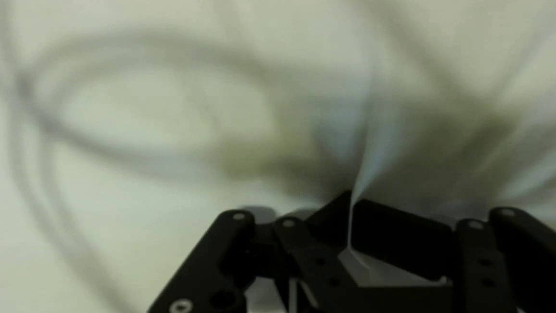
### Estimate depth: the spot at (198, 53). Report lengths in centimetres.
Roughly 13.2 centimetres.

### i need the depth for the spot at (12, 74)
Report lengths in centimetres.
13.9 centimetres, roughly.

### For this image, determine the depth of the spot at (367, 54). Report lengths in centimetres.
Roughly 13.1 centimetres from the viewpoint.

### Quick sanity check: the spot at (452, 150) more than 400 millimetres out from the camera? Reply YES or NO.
NO

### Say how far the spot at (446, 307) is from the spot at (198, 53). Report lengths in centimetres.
Around 11.3 centimetres, point to point.

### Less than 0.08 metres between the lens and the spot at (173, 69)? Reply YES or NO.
NO

